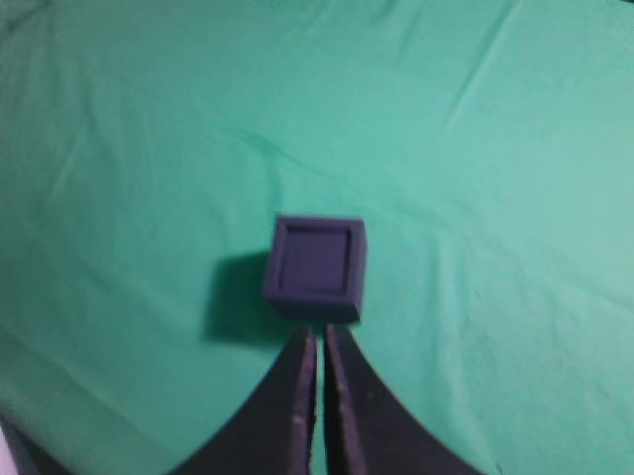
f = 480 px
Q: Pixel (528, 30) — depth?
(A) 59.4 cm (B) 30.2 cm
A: (A) 59.4 cm
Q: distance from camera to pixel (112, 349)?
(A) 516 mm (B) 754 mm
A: (A) 516 mm
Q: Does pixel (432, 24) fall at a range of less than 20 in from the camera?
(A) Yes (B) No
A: (B) No
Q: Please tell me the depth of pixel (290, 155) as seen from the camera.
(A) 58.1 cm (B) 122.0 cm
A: (A) 58.1 cm
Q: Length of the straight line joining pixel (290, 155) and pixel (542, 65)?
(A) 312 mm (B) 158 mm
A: (A) 312 mm
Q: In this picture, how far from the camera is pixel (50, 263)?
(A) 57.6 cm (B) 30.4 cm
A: (A) 57.6 cm
